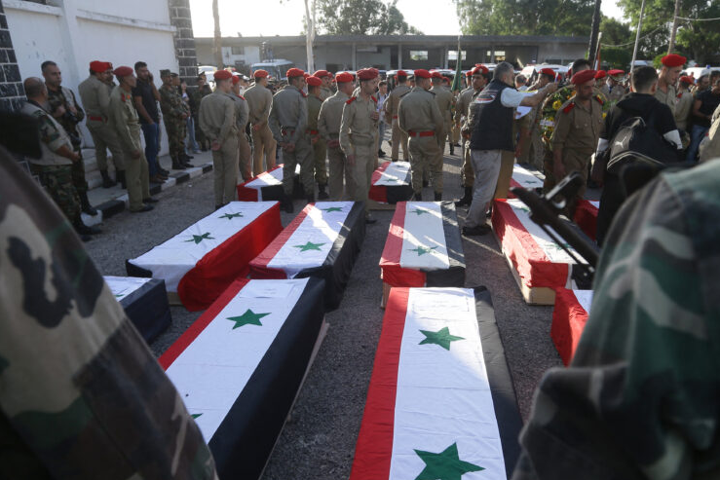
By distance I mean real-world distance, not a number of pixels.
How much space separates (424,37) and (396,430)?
33.3m

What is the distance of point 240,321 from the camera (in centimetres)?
329

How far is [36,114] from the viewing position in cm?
526

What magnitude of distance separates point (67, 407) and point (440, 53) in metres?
39.1

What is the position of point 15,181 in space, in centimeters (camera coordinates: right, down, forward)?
(-45, -8, 69)

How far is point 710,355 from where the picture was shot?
434mm

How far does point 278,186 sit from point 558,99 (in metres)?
4.31

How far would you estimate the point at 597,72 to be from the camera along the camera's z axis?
895 centimetres

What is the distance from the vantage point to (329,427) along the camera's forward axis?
2.86 metres

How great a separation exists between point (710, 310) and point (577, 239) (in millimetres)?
475

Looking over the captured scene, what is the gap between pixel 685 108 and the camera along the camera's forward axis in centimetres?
651

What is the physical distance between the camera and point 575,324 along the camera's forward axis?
3.04 meters

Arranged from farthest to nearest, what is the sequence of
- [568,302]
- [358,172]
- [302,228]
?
[358,172] > [302,228] > [568,302]

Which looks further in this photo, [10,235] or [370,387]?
[370,387]

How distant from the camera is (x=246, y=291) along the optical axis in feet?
12.3

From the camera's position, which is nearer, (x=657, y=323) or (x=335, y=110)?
(x=657, y=323)

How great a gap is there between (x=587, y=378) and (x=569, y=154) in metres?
5.83

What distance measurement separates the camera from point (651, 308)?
1.52 ft

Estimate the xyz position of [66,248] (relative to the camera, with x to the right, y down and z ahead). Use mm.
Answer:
(-410, 13, 725)

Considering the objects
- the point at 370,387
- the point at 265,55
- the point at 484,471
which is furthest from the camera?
the point at 265,55

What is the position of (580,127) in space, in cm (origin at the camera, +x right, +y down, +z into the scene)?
(258, -132, 544)

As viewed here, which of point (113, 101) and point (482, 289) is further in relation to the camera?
point (113, 101)

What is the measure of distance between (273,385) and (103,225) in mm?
5064
